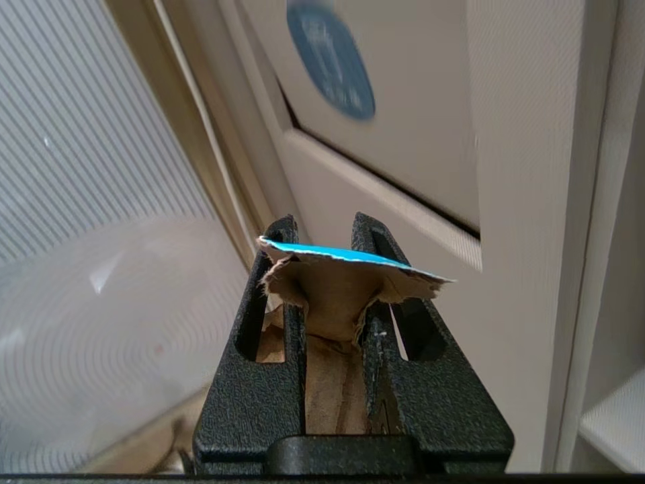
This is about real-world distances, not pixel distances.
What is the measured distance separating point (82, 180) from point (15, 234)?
4.42 inches

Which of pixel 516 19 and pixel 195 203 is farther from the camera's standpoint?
pixel 195 203

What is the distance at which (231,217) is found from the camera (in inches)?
25.91

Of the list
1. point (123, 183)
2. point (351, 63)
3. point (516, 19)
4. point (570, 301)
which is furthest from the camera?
point (123, 183)

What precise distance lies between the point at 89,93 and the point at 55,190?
13.3cm

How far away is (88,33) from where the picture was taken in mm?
467

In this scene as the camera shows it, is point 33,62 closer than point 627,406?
No

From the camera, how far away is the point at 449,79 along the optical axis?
20.9cm

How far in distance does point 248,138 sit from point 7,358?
1.602 feet

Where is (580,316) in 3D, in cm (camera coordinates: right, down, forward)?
(13.6, 4.0, 23.9)

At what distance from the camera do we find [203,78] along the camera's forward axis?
19.05 inches

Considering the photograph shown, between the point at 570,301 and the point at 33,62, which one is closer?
the point at 570,301

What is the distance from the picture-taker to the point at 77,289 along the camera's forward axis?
0.61 meters

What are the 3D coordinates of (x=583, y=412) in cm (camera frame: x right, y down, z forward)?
(17.3, 11.3, 30.0)

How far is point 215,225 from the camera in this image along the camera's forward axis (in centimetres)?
66.7

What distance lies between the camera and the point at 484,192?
0.22m

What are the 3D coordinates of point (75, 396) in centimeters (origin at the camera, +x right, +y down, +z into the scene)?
(-41.5, 25.9, 69.5)

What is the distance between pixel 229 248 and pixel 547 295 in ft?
1.78

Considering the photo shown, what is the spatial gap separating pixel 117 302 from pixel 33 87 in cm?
32.6

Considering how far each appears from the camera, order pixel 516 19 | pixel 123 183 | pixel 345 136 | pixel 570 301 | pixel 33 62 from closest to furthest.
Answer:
pixel 516 19, pixel 570 301, pixel 345 136, pixel 33 62, pixel 123 183

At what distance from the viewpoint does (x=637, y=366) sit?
305mm

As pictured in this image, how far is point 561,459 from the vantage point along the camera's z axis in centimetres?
35.8

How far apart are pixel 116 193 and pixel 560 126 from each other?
1.793 ft
